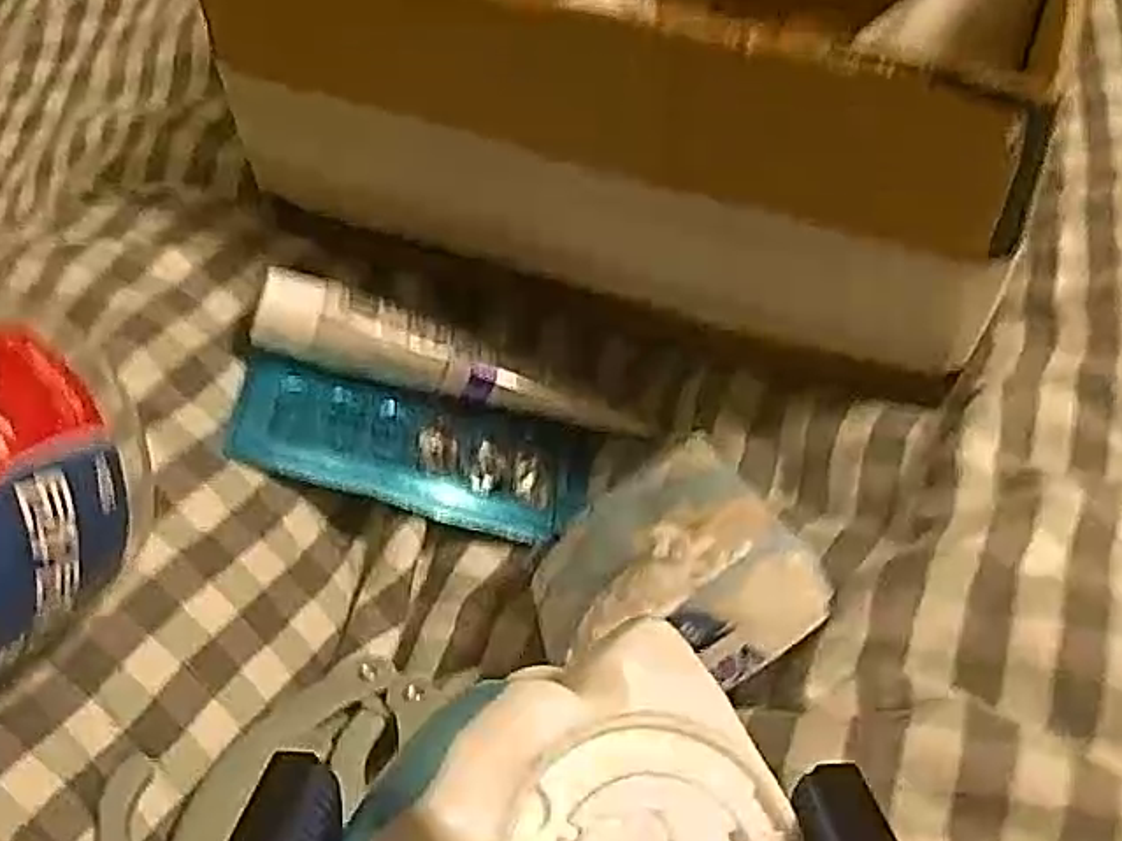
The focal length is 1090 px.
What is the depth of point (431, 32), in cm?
22.8
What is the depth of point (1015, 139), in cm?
19.4
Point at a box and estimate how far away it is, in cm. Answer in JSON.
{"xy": [776, 183], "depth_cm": 22.6}
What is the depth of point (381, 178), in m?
0.276
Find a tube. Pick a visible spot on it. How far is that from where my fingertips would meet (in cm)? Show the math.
Where the fingertips would meet: pixel (575, 797), depth ≈ 12.9 cm
Tube: pixel (308, 318), depth ≈ 26.4 cm
Ahead = object depth − fingertip depth = 26.4 − 12.9 = 13.5 cm
Right of the fingertips ≈ -6.6 cm
Down from the fingertips ≈ -8.2 cm
Distance = √(ahead² + right² + down²) = √(13.5² + (-6.6)² + (-8.2)²) = 17.1 cm
